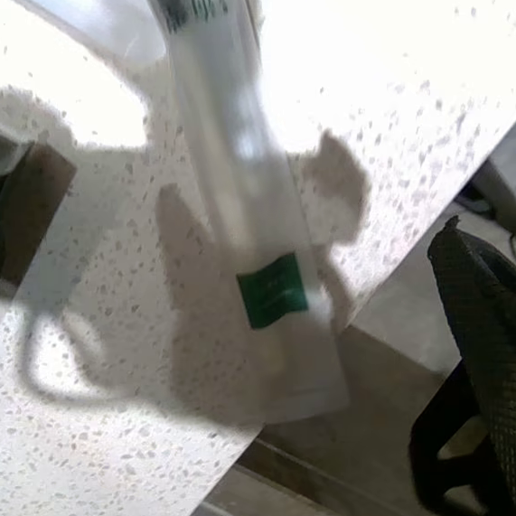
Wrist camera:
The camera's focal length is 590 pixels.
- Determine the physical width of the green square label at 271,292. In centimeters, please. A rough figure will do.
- The real width of the green square label at 271,292 is roughly 3 centimeters.
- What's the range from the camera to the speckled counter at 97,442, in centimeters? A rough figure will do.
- The range from the camera to the speckled counter at 97,442 is 30 centimeters.
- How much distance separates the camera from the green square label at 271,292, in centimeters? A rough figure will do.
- Seen from the camera, the green square label at 271,292 lies at a depth of 25 centimeters.
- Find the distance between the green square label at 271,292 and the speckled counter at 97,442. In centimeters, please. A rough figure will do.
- The distance of the green square label at 271,292 from the speckled counter at 97,442 is about 12 centimeters.
